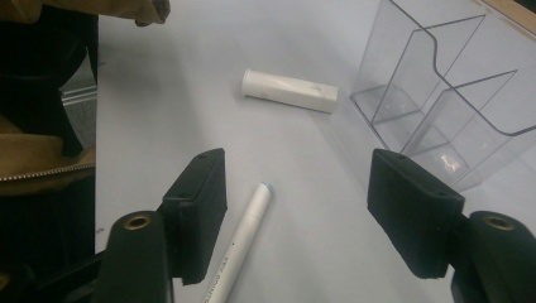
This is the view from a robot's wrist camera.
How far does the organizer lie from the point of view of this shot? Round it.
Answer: about 17 centimetres
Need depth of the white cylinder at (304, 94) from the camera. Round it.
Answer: about 25 centimetres
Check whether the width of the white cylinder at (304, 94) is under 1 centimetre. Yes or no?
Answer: no
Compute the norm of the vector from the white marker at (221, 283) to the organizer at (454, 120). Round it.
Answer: about 17 centimetres
